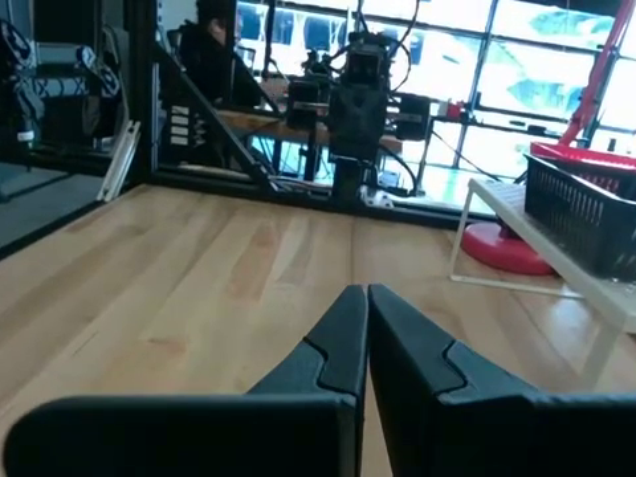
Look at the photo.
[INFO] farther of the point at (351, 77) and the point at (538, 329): the point at (351, 77)
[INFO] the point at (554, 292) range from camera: 566 millimetres
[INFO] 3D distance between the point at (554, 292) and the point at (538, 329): 124 millimetres
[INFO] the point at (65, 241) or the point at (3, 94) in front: the point at (65, 241)
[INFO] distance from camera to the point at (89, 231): 555 millimetres
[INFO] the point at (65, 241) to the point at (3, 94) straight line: 378 millimetres
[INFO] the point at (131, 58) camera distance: 696 millimetres
